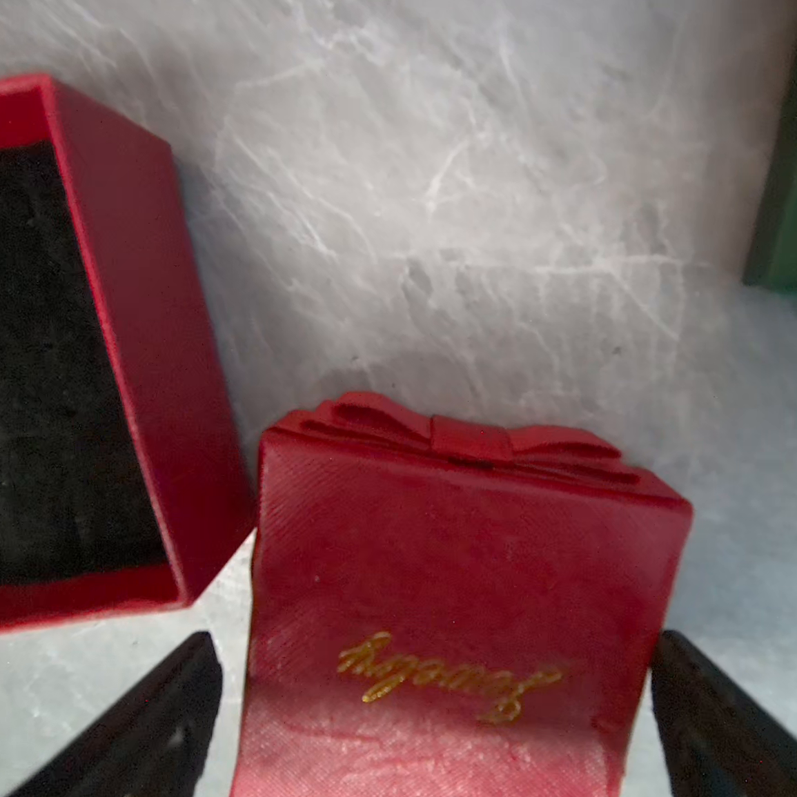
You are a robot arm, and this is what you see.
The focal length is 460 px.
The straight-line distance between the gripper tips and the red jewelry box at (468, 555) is 2.4 cm.
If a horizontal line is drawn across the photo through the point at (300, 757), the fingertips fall above it.
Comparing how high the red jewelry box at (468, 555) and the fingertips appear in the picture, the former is higher.
